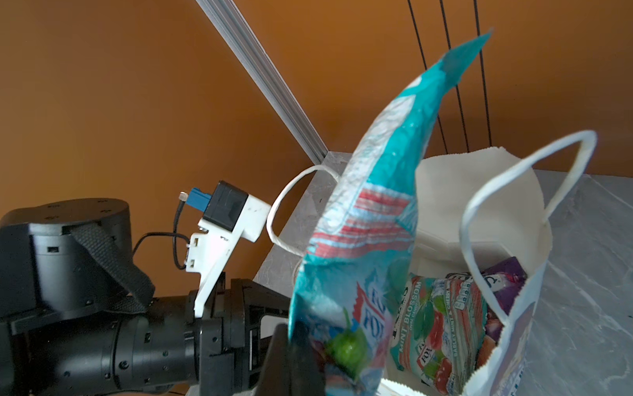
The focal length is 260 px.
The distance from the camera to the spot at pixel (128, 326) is 17.6 centimetres.
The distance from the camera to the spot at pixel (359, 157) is 9.5 centimetres.
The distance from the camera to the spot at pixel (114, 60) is 40.0 centimetres.
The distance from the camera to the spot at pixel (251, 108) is 60.4 centimetres.
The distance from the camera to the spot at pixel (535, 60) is 35.1 centimetres.
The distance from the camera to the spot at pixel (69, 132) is 37.5 centimetres.
